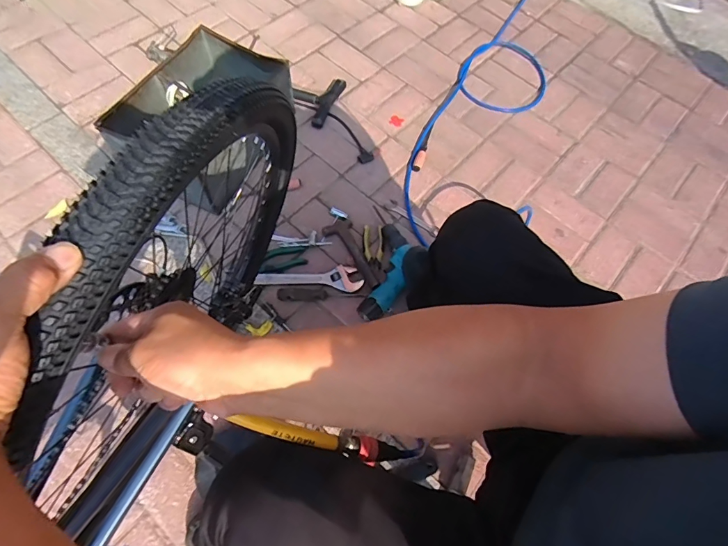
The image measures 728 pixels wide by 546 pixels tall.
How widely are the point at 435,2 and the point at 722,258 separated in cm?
115.7

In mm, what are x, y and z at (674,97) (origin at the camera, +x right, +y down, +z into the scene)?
(969, -548, 1261)

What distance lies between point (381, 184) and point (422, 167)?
128 millimetres

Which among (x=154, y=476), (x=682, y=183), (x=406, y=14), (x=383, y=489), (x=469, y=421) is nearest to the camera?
(x=469, y=421)

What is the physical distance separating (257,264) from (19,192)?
654 millimetres

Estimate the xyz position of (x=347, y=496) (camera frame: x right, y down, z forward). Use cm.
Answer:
(-1.4, 19.5, 35.3)

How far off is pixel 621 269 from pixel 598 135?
1.434 feet

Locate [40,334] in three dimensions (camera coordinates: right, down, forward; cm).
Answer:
(-19.3, 3.7, 24.2)

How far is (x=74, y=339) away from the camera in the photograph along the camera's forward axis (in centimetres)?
25.6

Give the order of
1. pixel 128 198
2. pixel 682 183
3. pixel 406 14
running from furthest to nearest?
pixel 406 14, pixel 682 183, pixel 128 198

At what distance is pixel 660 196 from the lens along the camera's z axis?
3.639 feet

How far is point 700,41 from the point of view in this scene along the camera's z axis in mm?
1381

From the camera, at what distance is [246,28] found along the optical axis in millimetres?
1268

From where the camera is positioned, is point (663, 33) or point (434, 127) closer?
point (434, 127)

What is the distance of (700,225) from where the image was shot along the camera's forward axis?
3.511ft

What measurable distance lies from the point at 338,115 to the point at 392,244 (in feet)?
1.47

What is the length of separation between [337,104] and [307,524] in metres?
1.10

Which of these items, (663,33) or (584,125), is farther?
(663,33)

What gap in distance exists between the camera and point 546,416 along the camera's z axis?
299 mm

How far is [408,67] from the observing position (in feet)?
4.11

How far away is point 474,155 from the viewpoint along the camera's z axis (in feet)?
3.72

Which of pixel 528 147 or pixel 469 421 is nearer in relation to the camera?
pixel 469 421

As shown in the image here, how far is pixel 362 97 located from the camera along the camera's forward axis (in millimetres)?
1193
